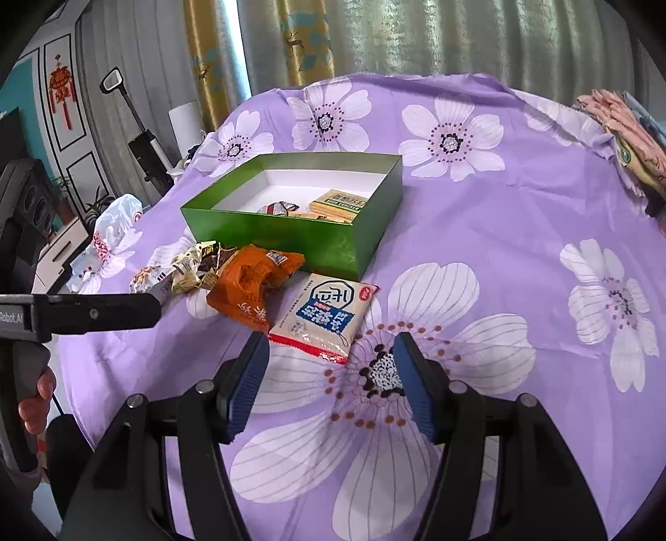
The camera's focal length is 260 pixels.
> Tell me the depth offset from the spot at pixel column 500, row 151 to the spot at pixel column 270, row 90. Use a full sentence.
From the camera, the spot at pixel column 270, row 90 is more distant than the spot at pixel column 500, row 151 by 205 mm.
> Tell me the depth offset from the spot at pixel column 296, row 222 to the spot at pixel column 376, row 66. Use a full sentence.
From the camera, the spot at pixel column 376, row 66 is more distant than the spot at pixel column 296, row 222 by 505 mm.
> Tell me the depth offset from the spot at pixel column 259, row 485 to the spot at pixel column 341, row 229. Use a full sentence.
From the camera, the spot at pixel column 341, row 229 is more distant than the spot at pixel column 259, row 485 by 100 mm.
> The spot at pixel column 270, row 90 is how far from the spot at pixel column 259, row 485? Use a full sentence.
As the crow flies, the spot at pixel column 259, row 485 to the spot at pixel column 270, row 90 is 844 mm.
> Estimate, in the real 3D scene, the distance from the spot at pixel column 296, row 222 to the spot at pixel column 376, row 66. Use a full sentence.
The straight-line distance between the spot at pixel column 296, row 222 and the spot at pixel column 376, row 66 is 920 mm.
